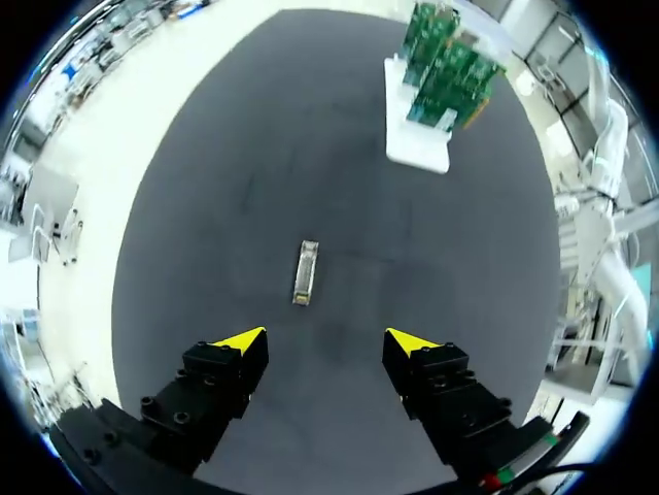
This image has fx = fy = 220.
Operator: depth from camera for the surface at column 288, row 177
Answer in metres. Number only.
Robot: 0.214
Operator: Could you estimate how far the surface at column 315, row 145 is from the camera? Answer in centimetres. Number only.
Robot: 22.2
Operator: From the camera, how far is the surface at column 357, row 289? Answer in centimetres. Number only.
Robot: 19.9
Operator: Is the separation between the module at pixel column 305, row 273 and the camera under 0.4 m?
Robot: Yes.
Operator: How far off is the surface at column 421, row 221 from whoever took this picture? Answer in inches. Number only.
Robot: 8.4
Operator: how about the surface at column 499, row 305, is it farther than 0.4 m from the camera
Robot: No.
